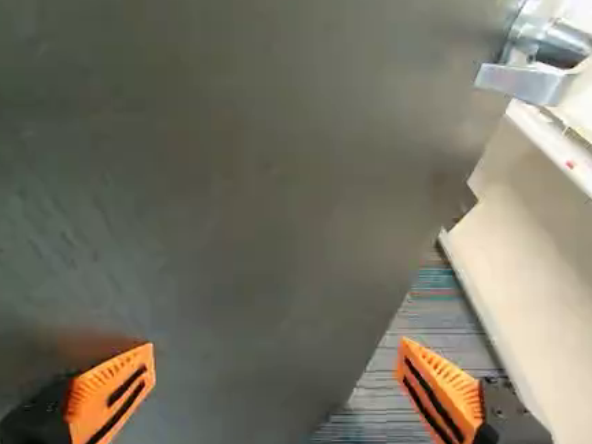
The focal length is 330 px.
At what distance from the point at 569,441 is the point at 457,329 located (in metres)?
0.451

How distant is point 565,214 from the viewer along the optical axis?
1080 millimetres

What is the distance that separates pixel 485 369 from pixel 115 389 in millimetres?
1337

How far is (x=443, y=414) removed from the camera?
12.7 cm

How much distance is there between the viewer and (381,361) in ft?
3.700

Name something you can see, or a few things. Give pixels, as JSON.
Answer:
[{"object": "silver lever handle", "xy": [537, 47]}, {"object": "door", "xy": [119, 151]}]

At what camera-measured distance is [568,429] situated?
914 millimetres

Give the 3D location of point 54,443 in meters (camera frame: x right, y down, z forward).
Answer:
(-0.082, 0.075, 0.093)

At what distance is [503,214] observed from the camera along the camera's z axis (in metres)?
1.333

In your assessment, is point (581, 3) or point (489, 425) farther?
point (581, 3)

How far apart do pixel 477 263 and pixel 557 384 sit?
51.8cm

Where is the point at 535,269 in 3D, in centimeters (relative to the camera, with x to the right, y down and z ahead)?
(79.3, 16.3, 113.9)

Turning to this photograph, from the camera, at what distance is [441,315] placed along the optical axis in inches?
51.16

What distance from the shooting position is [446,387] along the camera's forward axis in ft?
0.426

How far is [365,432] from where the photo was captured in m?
0.946

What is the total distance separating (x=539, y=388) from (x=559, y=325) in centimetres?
21.7

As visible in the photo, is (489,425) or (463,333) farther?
(463,333)
